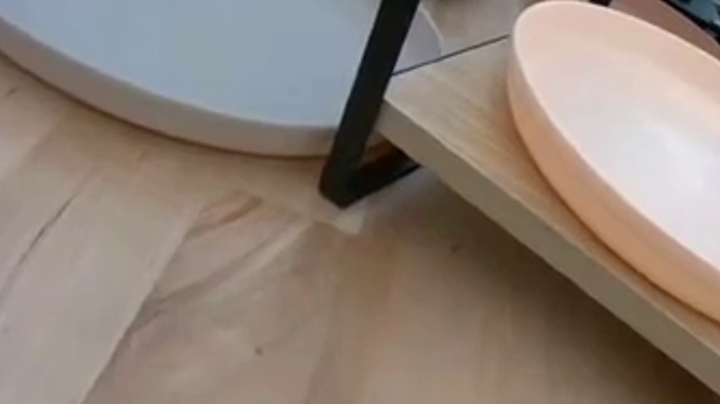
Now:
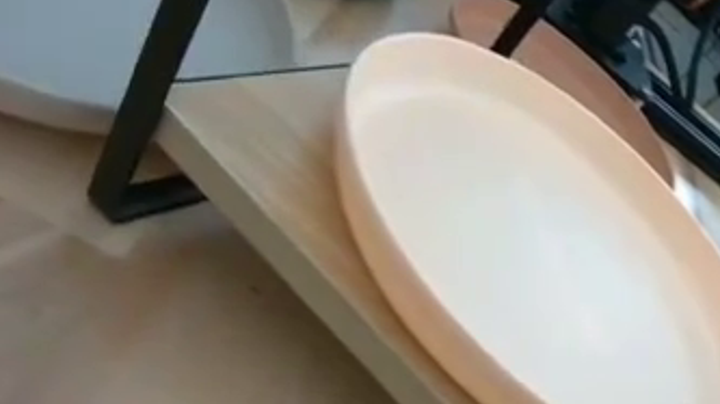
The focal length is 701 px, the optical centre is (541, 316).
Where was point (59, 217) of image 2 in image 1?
[305, 209]
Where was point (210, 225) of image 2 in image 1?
[406, 200]
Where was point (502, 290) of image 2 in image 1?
[669, 208]
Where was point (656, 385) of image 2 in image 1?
out of view
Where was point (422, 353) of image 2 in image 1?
[624, 265]
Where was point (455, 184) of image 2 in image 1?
[605, 127]
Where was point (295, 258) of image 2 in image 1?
[508, 203]
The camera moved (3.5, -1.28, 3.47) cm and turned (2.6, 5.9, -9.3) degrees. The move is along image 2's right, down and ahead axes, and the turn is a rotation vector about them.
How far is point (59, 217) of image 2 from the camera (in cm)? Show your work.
Same point in image 1: (305, 209)
Lens distortion: small
With the camera's turn undone = (305, 209) rotated by (-2.6, -5.9, 9.3) degrees = (243, 194)
Shift in x = 243 − 59 = 184 px
Pixels from centre = 243 − 541 = -298 px
Depth = (focal length × move right − pixels from centre × move ahead) / shift = (701 × 3.5 − (-298) × 3.47) / 184 = (2453.5 − (-1034.06)) / 184 = 3487.56 / 184 = 19.0 cm
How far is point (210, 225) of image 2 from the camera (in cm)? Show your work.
Same point in image 1: (406, 200)
Lens distortion: small
With the camera's turn undone = (406, 200) rotated by (-2.6, -5.9, 9.3) degrees = (349, 203)
Shift in x = 349 − 210 = 139 px
Pixels from centre = 349 − 541 = -192 px
Depth = (focal length × move right − pixels from centre × move ahead) / shift = (701 × 3.5 − (-192) × 3.47) / 139 = (2453.5 − (-666.24)) / 139 = 3119.74 / 139 = 22.4 cm
